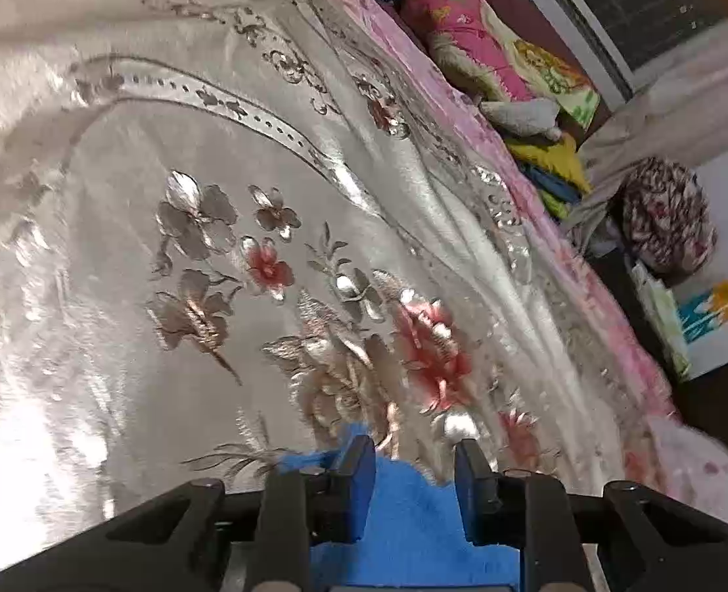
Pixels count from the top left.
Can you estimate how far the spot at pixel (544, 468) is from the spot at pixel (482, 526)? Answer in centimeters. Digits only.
37.4
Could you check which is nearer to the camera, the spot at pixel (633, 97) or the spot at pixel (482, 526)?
spot at pixel (482, 526)
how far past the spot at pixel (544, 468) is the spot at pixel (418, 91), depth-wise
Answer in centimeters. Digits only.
27.6
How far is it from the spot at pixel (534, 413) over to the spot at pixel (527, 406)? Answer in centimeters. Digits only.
1.2
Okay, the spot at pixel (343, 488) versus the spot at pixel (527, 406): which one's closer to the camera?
spot at pixel (343, 488)
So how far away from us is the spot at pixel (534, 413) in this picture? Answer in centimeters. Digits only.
45.7
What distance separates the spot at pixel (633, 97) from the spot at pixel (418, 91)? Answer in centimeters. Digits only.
147.4
